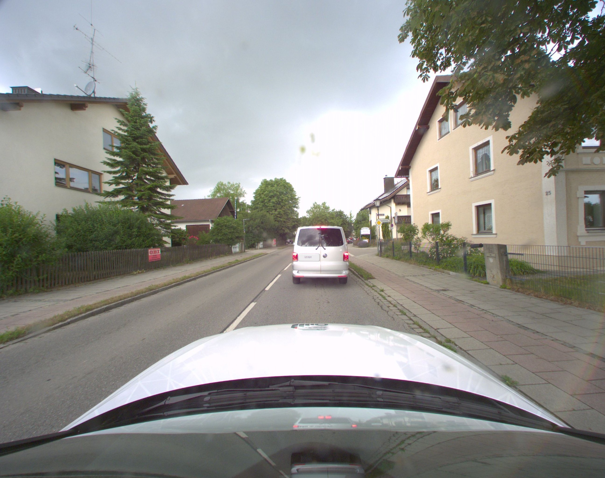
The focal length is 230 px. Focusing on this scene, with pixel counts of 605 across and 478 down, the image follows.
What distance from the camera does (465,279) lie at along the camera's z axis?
7.15 metres

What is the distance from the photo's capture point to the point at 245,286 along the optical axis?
7.46m

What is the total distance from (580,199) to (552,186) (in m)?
1.89

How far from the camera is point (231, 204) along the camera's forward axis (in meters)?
41.6

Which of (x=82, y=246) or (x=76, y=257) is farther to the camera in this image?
(x=82, y=246)

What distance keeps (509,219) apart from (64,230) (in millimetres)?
19059

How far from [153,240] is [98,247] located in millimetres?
2145

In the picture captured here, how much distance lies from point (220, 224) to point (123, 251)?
1163 centimetres

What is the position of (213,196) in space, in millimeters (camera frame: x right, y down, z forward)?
(-17546, -7623, 42560)

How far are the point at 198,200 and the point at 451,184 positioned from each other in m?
39.4

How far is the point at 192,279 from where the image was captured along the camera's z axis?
8.74 meters

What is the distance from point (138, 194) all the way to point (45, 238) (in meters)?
6.54

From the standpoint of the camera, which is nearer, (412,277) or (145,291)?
(145,291)

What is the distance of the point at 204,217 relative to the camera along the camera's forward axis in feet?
116

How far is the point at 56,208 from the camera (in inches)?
431

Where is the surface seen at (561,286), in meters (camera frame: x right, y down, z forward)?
(6.19, 1.16, 5.51)

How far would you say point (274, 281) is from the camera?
325 inches

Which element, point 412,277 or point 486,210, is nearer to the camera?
point 412,277

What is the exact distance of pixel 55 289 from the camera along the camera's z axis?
675 centimetres

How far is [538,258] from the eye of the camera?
8.25 metres

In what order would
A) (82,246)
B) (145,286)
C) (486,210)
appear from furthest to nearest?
(486,210) > (82,246) > (145,286)

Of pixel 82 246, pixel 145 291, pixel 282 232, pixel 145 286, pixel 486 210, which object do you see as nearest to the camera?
pixel 145 291

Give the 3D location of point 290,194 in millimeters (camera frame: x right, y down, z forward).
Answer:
(-3536, -9248, 48766)
